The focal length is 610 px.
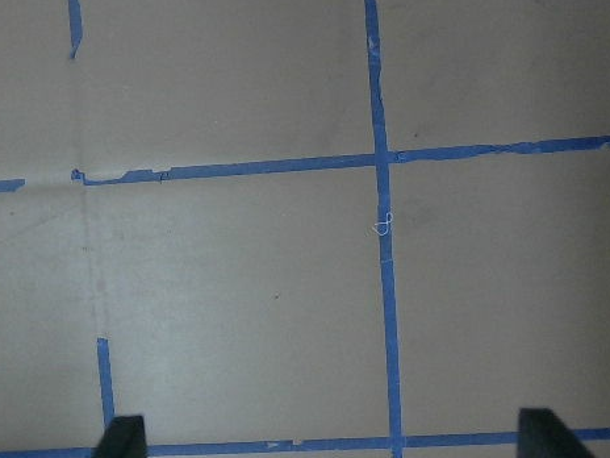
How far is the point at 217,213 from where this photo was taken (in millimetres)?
511

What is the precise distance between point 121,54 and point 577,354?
0.452 m

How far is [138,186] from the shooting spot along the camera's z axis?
1.675 feet

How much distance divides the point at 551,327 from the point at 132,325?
0.352 meters

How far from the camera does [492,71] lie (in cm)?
49.1

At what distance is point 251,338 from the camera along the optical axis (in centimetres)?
52.3

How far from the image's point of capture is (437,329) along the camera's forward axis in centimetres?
51.8

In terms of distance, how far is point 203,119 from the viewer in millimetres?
502

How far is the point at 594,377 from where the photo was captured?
51.8 centimetres

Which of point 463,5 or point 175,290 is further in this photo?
point 175,290

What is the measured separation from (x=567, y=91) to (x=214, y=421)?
1.314 feet

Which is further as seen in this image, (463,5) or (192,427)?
(192,427)

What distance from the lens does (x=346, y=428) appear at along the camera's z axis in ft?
1.739

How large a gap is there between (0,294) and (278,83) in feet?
0.988

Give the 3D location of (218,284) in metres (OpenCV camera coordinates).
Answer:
(-0.073, 0.047, 0.519)

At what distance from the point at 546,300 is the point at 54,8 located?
18.61 inches

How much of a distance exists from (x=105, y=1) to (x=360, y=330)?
34.6cm

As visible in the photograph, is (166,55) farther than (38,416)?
No

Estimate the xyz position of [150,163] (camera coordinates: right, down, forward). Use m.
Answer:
(-0.130, -0.055, 0.508)

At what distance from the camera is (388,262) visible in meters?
0.512

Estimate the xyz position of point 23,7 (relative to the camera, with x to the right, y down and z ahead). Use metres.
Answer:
(-0.235, -0.185, 0.495)
